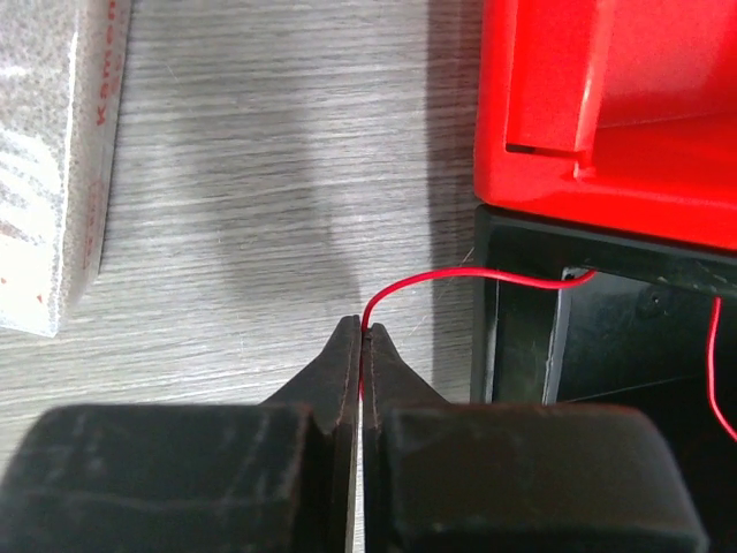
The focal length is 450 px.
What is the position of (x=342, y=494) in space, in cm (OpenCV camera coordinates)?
(-0.4, 3.0, 6.1)

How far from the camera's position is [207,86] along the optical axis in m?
0.124

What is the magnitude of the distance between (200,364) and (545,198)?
12.7 centimetres

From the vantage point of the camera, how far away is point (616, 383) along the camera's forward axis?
206 mm

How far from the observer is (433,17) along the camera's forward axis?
12.7 cm

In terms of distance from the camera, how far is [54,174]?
0.103 metres

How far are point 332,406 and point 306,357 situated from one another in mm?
93

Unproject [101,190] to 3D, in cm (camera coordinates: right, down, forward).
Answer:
(-7.3, -2.3, 12.2)

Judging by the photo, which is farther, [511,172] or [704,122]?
[704,122]

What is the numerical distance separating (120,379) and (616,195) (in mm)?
165

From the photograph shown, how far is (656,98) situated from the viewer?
148mm

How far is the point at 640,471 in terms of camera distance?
0.032 metres

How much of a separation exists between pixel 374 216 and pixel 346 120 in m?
0.032

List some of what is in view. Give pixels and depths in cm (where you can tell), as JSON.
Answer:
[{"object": "red bin", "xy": [599, 104]}, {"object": "black box", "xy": [519, 300], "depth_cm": 13.0}]

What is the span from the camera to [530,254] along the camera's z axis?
119 mm

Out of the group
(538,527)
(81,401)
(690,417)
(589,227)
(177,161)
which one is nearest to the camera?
(538,527)

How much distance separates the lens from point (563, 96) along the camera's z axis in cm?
10.1

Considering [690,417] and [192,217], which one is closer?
[192,217]
